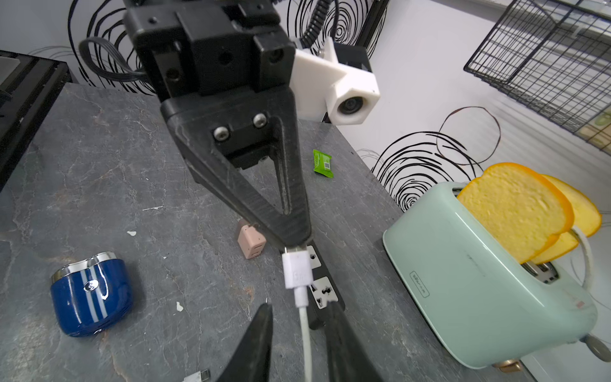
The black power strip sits 22.0 cm from the gripper's fingertips.
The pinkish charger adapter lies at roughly 29.8 cm from the camera.
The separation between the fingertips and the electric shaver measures 23.4 cm.
